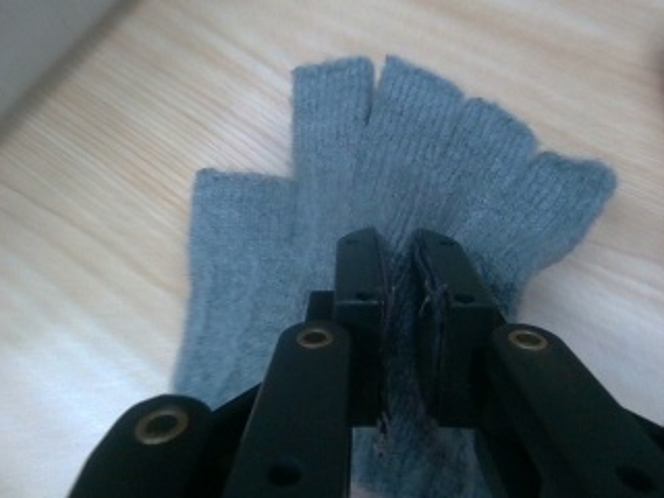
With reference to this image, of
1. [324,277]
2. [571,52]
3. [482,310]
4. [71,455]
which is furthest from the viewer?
[571,52]

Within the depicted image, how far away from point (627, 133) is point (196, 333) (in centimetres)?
14.6

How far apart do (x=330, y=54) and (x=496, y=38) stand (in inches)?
2.38

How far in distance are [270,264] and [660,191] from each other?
120 millimetres

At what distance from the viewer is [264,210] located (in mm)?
122

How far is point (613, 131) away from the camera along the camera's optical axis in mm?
143

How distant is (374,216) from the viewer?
0.112 meters

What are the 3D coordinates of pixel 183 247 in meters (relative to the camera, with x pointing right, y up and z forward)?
(-0.047, 0.000, 0.144)

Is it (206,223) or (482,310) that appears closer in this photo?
(482,310)

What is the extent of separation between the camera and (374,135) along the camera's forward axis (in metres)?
0.117

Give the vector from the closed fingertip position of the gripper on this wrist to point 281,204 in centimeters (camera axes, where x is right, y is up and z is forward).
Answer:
(-2.7, 1.8, 1.0)

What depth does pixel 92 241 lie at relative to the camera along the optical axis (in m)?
0.149

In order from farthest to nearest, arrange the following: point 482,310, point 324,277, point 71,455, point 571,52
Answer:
point 571,52, point 71,455, point 324,277, point 482,310

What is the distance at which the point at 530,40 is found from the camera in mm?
159

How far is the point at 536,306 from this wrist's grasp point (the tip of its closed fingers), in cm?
4.3

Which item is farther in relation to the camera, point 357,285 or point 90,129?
point 90,129

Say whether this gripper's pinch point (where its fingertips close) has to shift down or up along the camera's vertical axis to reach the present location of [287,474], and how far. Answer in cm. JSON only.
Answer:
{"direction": "down", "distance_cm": 1.8}

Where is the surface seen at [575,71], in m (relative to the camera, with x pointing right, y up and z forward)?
(0.085, 0.062, 0.152)

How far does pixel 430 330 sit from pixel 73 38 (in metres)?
0.171

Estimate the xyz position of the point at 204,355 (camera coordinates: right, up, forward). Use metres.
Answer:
(-0.031, -0.026, 0.110)

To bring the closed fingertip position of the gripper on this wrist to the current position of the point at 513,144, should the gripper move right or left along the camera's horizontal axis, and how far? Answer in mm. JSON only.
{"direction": "right", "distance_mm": 37}

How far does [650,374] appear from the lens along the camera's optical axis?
117mm

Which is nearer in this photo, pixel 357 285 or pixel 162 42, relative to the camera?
pixel 357 285

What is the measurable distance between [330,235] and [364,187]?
0.015 metres

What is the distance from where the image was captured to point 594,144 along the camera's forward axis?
0.466ft

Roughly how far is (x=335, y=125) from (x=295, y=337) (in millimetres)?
69

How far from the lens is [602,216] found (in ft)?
0.425
